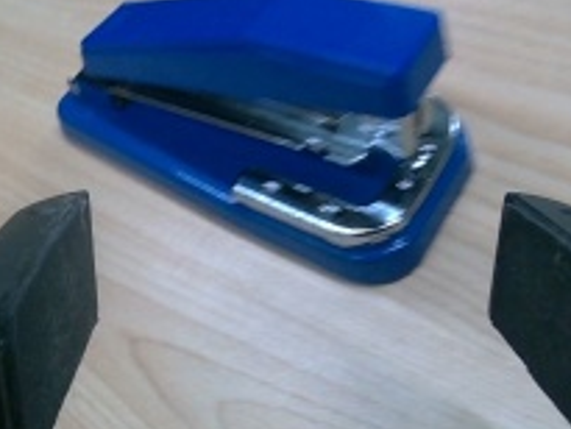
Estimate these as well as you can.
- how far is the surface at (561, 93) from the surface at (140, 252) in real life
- ~13 cm
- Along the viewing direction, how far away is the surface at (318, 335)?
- About 15 cm.
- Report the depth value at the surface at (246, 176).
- Close to 17 cm.
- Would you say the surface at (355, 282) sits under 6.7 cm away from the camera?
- no
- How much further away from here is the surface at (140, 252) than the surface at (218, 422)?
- About 3 cm.
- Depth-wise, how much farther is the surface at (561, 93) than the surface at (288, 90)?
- About 4 cm.
